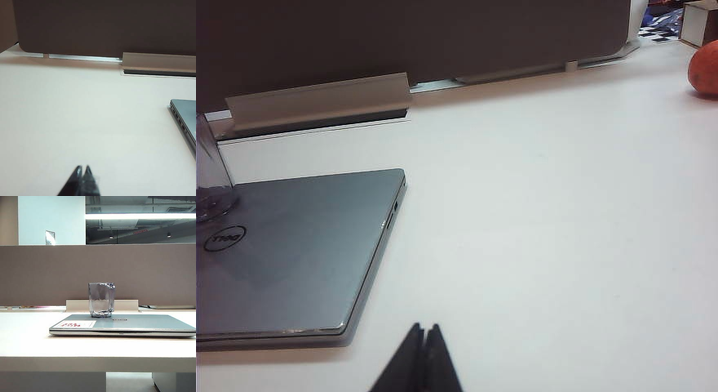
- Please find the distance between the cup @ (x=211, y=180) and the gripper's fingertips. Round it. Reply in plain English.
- It measures 39 centimeters.
